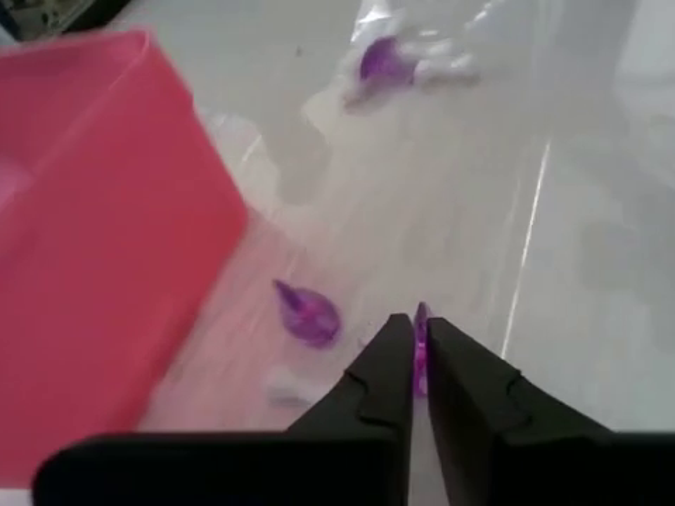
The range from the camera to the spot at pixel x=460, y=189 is 14 cm.
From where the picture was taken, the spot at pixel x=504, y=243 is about 13 cm away.
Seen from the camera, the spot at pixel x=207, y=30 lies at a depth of 29 cm.
